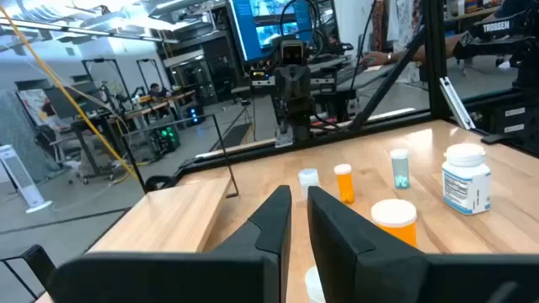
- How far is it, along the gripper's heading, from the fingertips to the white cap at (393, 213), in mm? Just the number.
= 149
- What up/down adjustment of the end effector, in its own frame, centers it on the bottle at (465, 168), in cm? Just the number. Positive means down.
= 7.7
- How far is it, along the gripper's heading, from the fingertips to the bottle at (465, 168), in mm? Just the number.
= 215
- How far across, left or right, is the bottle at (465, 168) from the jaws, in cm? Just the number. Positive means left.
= -23.1
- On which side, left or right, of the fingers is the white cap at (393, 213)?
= right
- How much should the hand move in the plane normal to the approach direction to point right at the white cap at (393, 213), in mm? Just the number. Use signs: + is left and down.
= [-117, 99]
